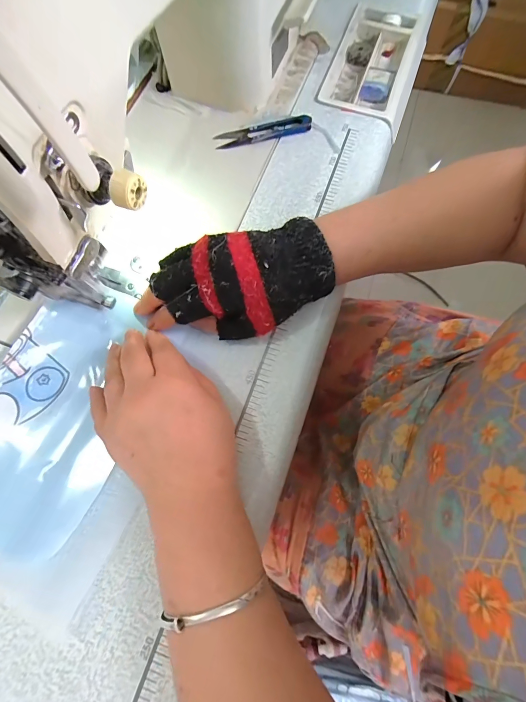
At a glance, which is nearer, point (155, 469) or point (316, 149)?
point (155, 469)

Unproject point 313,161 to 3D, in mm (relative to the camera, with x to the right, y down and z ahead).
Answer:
(54, -204, 340)

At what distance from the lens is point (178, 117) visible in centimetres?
36.1

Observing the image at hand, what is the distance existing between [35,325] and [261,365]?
20.1 centimetres

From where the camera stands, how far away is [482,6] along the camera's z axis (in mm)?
1111

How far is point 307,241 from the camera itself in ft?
0.81

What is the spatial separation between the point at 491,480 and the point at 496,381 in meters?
0.07

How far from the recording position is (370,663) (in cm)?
34.3

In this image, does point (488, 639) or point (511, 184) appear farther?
point (511, 184)

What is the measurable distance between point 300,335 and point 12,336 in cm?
25.8

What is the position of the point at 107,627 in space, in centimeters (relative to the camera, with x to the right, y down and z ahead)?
(-10.8, 19.3, 22.1)

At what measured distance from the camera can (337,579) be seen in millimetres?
350

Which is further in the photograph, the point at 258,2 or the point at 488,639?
the point at 258,2

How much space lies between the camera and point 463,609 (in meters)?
0.17

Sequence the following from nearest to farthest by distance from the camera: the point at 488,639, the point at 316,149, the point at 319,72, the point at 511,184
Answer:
1. the point at 488,639
2. the point at 511,184
3. the point at 316,149
4. the point at 319,72

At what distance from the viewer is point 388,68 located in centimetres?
39.0

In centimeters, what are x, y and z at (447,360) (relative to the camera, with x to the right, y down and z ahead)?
(23.2, 1.2, 39.7)

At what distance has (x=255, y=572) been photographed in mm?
187

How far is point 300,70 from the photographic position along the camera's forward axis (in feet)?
1.25

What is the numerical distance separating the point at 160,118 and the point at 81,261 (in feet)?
0.82

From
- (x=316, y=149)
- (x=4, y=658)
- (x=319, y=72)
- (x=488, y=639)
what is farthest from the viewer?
(x=319, y=72)

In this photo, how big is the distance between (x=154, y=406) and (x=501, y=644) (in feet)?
0.73

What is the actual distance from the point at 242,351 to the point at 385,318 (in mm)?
264
